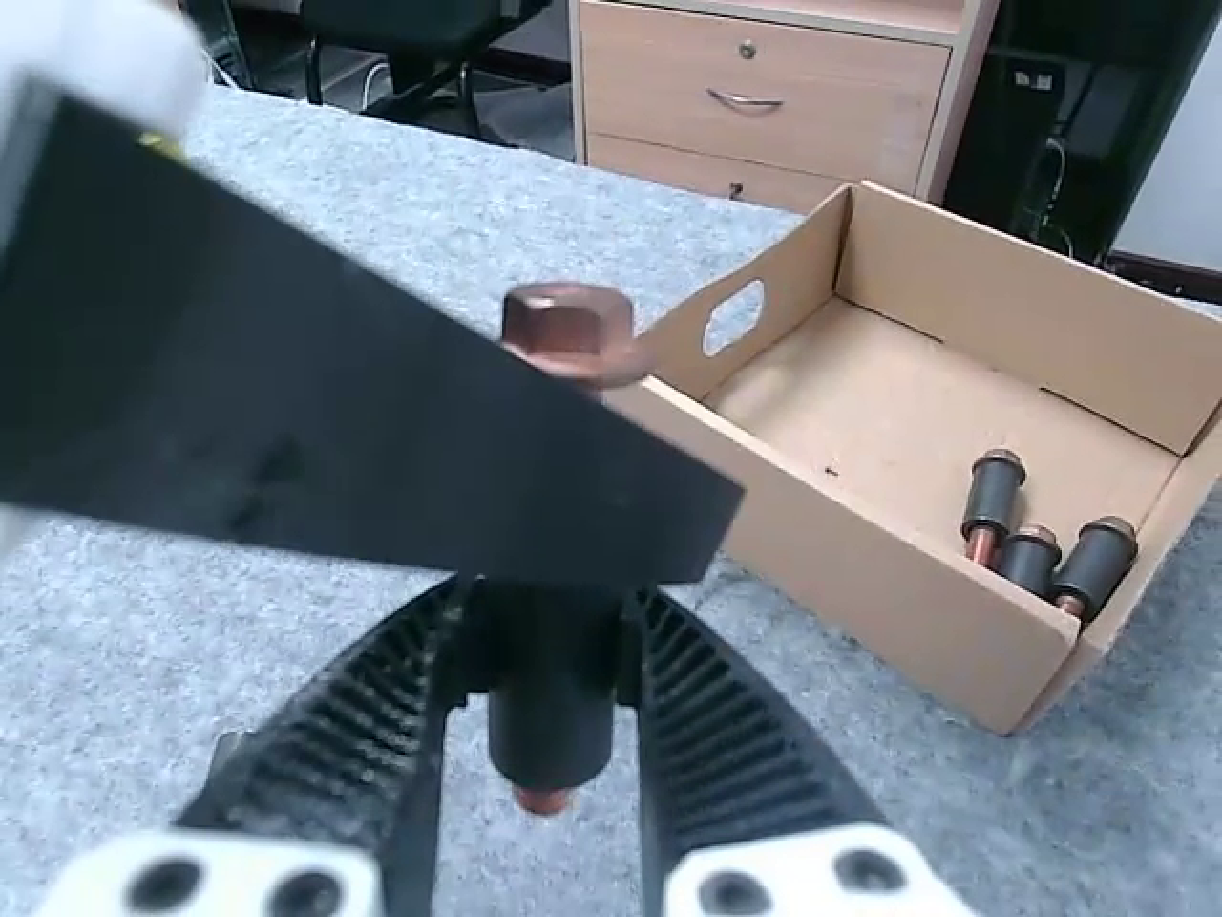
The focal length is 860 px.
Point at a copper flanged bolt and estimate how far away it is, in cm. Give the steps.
Location: (569, 329)
Edge pixels: (503, 335), (632, 335)
Size in the image = 632 − 503 = 129 px
Real size ≈ 1.6 cm
Depth = focal length × real size / size in the image = 860 × 1.6 / 129 = 10.7 cm
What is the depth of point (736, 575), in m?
0.34
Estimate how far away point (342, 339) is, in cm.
7.6
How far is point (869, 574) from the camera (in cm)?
30.3
